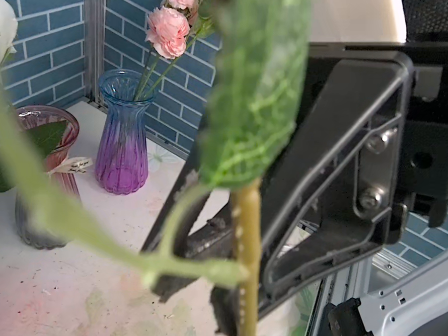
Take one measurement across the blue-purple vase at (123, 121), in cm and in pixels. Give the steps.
Physical size ≈ 23.5 cm
Edges: (120, 194), (126, 69)
Size in the image = sqrt((126 - 120)^2 + (194 - 69)^2) = 125 px
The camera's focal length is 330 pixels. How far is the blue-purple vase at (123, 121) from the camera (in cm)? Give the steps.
Distance = focal length * physical size / size in the image = 330 * 23.5 / 125 = 62.0 cm
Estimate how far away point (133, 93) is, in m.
0.600
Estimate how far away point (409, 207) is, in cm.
11.9
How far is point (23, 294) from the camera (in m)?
0.517
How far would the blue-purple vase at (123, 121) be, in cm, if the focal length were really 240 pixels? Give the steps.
Distance = focal length * physical size / size in the image = 240 * 23.5 / 125 = 45.1 cm
